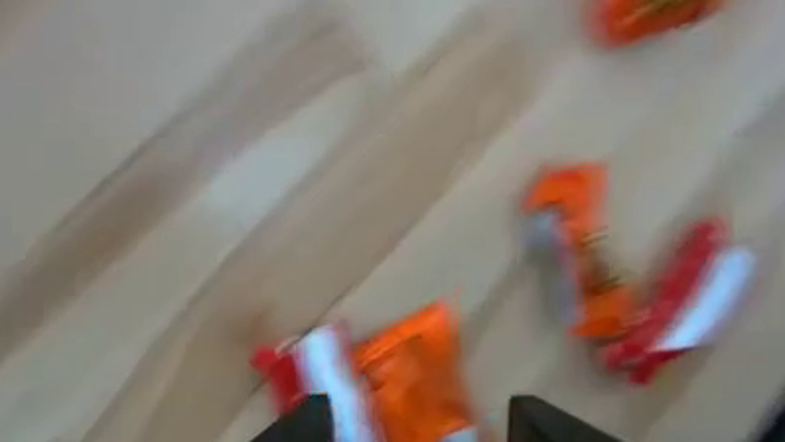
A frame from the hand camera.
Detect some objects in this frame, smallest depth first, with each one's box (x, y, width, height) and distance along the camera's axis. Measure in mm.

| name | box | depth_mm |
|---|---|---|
| orange candy wrapper | [523, 162, 112, 177] | 246 |
| red and white packet | [602, 217, 153, 168] | 278 |

